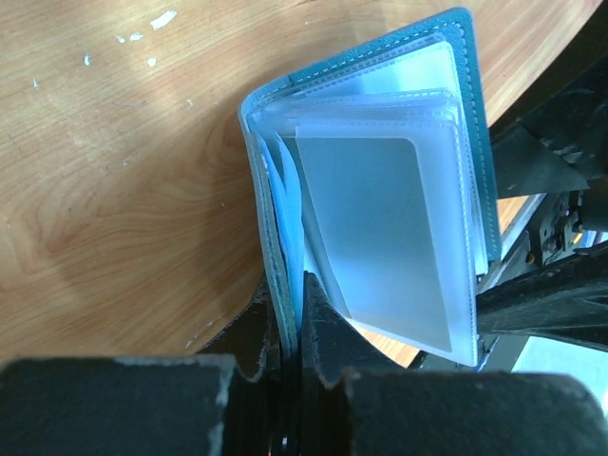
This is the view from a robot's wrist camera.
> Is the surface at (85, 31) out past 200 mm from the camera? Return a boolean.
false
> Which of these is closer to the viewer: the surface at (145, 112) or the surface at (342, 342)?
the surface at (342, 342)
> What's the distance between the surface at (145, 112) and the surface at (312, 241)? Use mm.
roughly 64 mm
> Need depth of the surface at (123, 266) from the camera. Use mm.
roughly 123 mm
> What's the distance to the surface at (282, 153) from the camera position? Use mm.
roughly 114 mm
